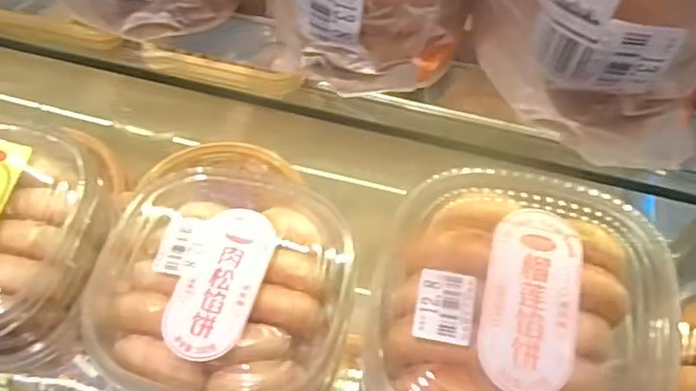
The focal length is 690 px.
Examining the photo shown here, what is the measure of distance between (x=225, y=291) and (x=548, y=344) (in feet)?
0.671

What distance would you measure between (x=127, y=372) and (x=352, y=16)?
0.884 ft

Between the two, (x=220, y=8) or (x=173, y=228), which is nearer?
(x=220, y=8)

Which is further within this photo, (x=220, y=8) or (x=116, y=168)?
(x=116, y=168)

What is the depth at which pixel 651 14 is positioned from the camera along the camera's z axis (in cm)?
24.5

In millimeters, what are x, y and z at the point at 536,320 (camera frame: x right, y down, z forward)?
(101, 67, 363)

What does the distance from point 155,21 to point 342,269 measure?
0.676 ft

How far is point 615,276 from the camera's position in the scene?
39.2cm

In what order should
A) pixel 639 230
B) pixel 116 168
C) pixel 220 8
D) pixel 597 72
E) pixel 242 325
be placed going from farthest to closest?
pixel 116 168
pixel 242 325
pixel 639 230
pixel 220 8
pixel 597 72

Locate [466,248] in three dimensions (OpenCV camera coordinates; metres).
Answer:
(0.068, 0.030, 0.387)

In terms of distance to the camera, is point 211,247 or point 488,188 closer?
point 488,188

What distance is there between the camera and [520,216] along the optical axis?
393mm

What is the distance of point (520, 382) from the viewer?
0.347 metres

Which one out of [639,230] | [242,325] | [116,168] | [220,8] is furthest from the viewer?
[116,168]

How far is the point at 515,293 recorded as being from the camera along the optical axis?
0.371 m

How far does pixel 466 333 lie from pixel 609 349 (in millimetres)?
92

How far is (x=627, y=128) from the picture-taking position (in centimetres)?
29.5

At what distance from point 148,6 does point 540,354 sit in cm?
26.0

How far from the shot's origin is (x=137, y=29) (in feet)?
1.105

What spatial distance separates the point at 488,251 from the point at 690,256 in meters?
0.516

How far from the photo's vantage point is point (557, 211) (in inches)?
15.45

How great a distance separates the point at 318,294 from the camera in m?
0.464

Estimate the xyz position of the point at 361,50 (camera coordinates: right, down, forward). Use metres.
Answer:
(0.006, -0.063, 0.300)
